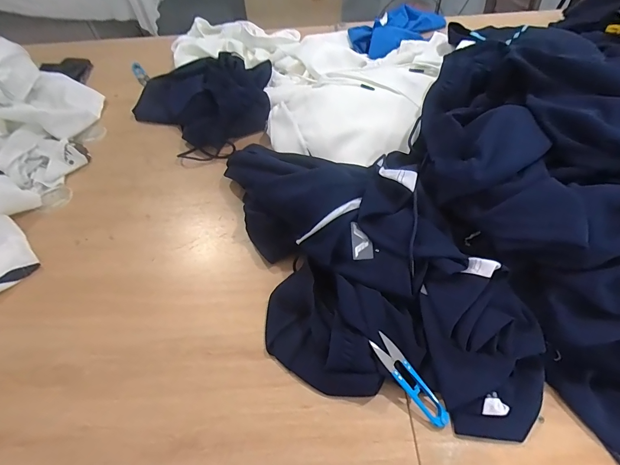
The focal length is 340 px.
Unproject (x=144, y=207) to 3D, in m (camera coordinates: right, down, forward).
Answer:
(-0.305, -0.046, 0.635)

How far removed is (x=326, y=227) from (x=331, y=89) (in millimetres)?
303

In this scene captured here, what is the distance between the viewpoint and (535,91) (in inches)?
18.29

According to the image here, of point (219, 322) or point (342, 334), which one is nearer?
point (342, 334)

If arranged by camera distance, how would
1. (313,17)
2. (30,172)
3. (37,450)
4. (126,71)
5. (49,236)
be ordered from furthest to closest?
(313,17)
(126,71)
(30,172)
(49,236)
(37,450)

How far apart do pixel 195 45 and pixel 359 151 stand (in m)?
0.64

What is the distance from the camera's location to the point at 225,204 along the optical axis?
0.63 metres

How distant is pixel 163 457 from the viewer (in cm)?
39.7

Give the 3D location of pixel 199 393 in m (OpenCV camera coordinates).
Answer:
(-0.139, 0.204, 0.439)

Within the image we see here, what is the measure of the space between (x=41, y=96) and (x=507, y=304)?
1005 millimetres

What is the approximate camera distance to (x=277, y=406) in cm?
42.2

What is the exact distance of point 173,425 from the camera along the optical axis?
1.370ft

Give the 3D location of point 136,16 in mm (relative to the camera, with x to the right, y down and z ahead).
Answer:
(-765, -953, 1506)

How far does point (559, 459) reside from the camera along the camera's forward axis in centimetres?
37.1

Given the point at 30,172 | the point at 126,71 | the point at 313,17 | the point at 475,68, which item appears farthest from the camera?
the point at 313,17

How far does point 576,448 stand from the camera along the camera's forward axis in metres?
0.38

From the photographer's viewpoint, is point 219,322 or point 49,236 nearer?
point 219,322

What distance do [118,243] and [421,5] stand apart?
2223 mm

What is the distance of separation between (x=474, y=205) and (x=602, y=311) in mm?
174

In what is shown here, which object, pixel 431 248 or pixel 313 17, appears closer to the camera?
pixel 431 248

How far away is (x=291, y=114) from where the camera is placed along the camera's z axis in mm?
656

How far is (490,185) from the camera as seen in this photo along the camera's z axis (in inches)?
16.45

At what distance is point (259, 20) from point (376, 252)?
5.992 ft
